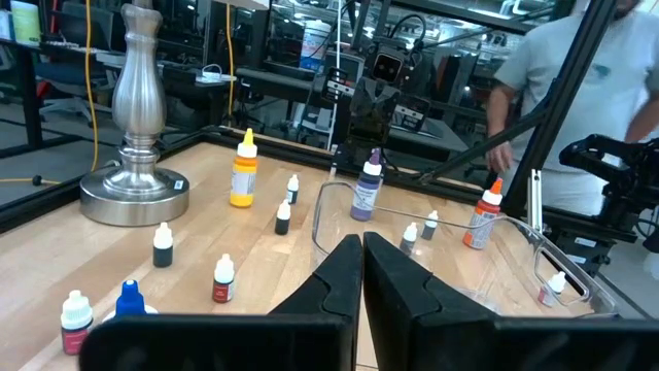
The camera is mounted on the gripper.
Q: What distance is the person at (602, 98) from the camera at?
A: I'd say 835 mm.
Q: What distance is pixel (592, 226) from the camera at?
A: I'd say 763 mm.
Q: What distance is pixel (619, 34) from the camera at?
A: I'd say 792 mm.
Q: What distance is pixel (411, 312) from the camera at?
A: I'd say 60 mm.
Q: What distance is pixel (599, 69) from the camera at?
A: I'd say 819 mm.
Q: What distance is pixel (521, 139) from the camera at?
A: I'd say 839 mm.
